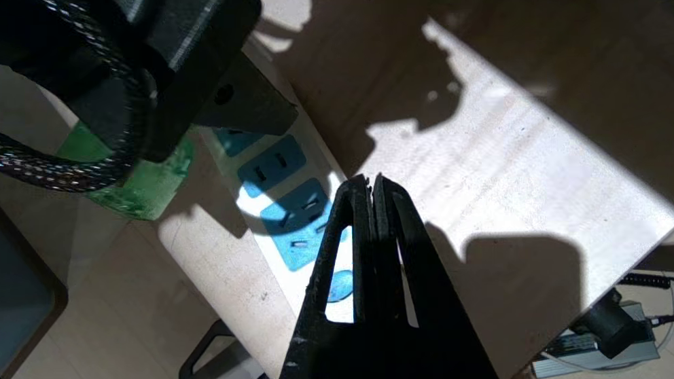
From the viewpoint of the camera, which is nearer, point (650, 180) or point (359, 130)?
point (650, 180)

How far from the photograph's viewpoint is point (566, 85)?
215 mm

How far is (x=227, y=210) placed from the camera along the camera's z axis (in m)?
0.252

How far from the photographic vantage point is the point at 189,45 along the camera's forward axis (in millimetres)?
103

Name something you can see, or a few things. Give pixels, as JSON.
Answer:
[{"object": "power adapter", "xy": [601, 340]}]

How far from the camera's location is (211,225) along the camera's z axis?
0.829 ft

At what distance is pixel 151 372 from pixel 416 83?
1.121 meters

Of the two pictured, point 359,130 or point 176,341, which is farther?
point 176,341

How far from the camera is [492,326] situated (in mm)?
202

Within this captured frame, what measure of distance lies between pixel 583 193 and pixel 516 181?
0.097 ft

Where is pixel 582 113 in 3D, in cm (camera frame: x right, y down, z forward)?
(11.7, -3.6, 21.0)

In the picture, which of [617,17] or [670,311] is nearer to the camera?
[617,17]

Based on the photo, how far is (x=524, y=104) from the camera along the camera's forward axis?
8.61 inches

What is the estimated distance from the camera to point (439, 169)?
223 millimetres

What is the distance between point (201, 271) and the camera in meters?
0.249

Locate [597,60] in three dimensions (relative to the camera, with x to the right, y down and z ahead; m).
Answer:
(0.125, -0.062, 0.213)

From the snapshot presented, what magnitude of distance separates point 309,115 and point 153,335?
3.463ft

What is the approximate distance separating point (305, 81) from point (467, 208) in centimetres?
11.6
